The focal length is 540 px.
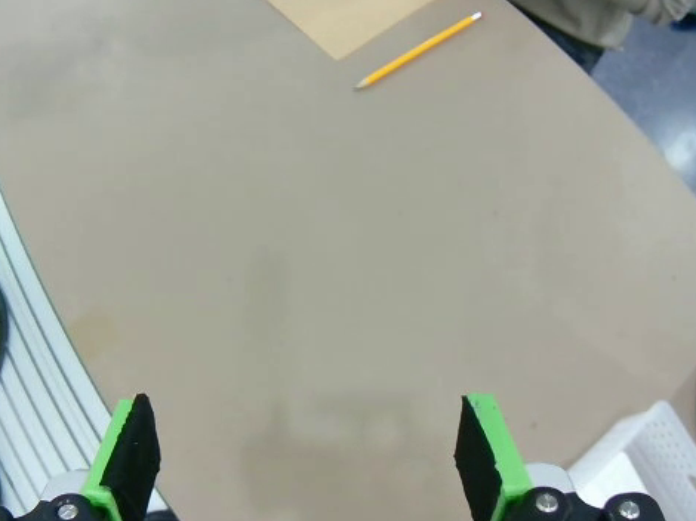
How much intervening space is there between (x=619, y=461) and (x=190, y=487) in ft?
1.234

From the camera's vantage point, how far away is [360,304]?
1.523 ft

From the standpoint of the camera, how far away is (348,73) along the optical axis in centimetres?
53.4

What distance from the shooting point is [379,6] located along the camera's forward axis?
562 millimetres

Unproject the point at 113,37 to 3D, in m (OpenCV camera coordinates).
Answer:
(-0.275, -0.266, 0.559)

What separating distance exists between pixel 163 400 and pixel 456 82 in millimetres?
421

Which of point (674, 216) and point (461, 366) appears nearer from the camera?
point (461, 366)

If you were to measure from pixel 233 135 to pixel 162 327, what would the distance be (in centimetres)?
20.0

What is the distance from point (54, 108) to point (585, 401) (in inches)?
24.66

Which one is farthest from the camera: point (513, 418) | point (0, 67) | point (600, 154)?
point (0, 67)

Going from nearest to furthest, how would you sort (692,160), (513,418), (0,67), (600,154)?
1. (513,418)
2. (600,154)
3. (0,67)
4. (692,160)

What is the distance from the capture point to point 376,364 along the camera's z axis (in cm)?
44.9

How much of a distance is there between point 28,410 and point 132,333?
26.0 cm

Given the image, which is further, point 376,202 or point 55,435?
point 55,435

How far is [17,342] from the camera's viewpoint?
59.7 centimetres

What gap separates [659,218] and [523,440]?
26.4cm

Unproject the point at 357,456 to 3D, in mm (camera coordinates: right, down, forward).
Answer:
(9, 162, 426)

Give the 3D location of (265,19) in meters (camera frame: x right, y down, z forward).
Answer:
(-0.090, -0.270, 0.559)

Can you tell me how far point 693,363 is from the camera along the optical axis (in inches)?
17.42

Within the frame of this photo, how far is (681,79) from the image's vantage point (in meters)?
1.590

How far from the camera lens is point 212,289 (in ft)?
1.539

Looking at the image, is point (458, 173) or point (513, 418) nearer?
point (513, 418)

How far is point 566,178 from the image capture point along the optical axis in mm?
499
